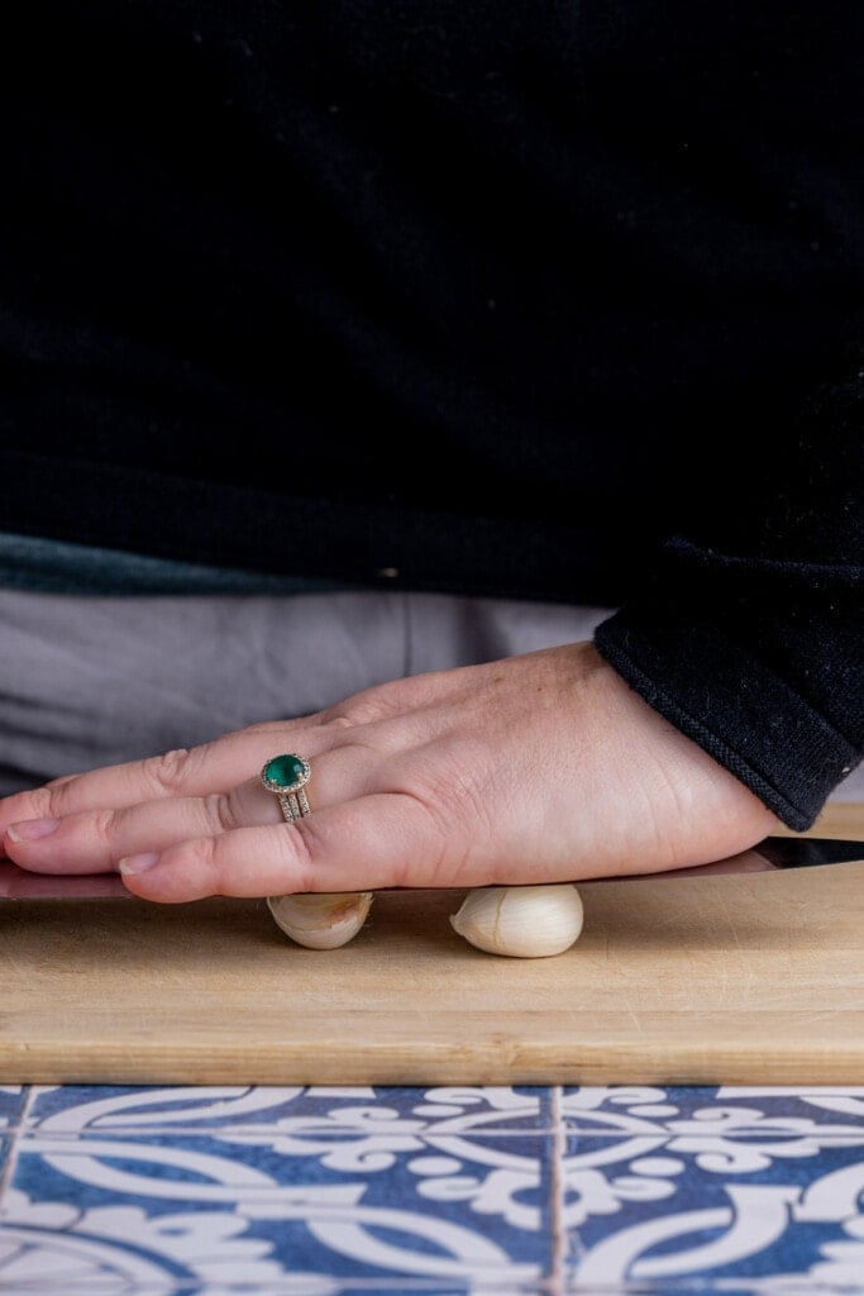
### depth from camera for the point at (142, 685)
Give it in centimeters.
59.3 centimeters

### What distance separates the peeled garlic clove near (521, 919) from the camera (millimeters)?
474 millimeters

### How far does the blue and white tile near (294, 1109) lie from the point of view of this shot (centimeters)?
42.7 centimeters

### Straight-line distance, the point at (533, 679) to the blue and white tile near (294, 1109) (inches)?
4.9 inches

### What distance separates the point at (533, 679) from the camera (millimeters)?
511 millimeters

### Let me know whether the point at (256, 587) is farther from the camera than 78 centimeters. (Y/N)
N

